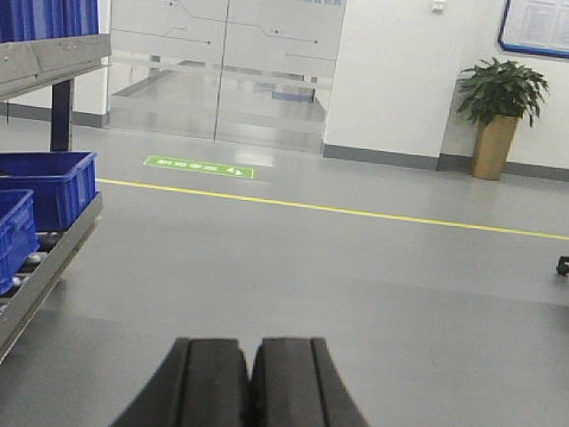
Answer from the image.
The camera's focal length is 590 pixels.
quick q: the steel roller rack at (x=5, y=330) under 2 metres from the cam? (yes/no)
Answer:
Yes.
quick q: the point at (x=115, y=340) under 1 metre from the cam? (yes/no)
Answer:
No.
quick q: the point at (x=165, y=302) under 1.7 metres from the cam? (yes/no)
Answer:
No.
quick q: the point at (x=96, y=313) under 3.8 metres from the cam? (yes/no)
Answer:
Yes.
quick q: the point at (x=251, y=287) under 1 metre from the cam? (yes/no)
Answer:
No.
